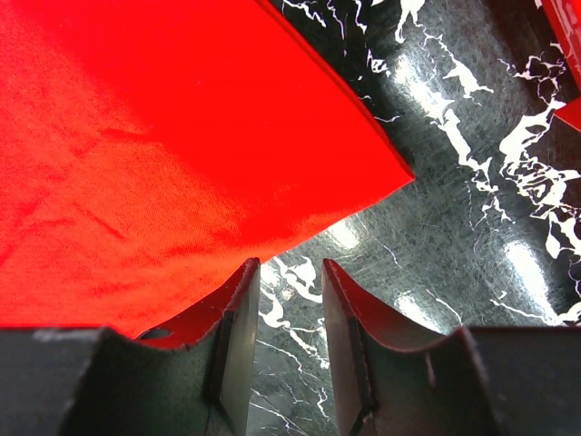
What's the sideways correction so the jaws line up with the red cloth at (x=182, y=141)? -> With respect to the gripper tips, the lateral displacement of the red cloth at (x=182, y=141) is 2.3 inches to the left.
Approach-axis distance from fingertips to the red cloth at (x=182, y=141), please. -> The forward offset of the red cloth at (x=182, y=141) from the gripper's fingertips along the gripper's axis is 2.9 inches.
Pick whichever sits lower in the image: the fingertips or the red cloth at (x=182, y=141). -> The fingertips are lower in the image.
